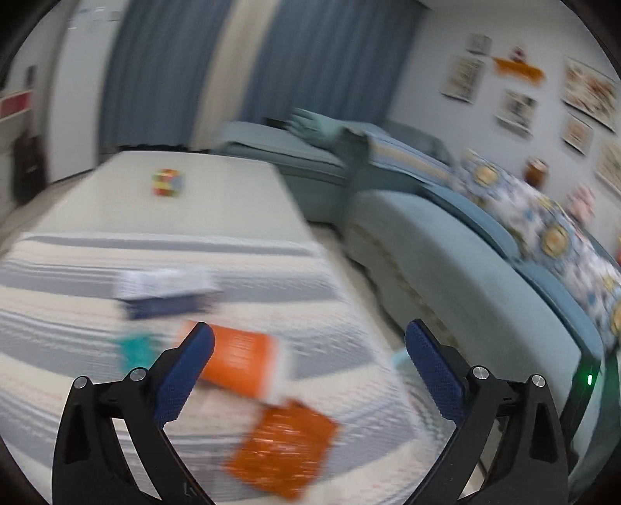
the orange foil wrapper near (283,451) observed depth (centimetres): 17
the puzzle cube near (169,183) observed depth (centimetres): 50
the blue box near (163,291) observed depth (centimetres): 24
the orange paper cup near (243,359) observed depth (centimetres): 20
the surface at (185,246) observed depth (centimetres): 38
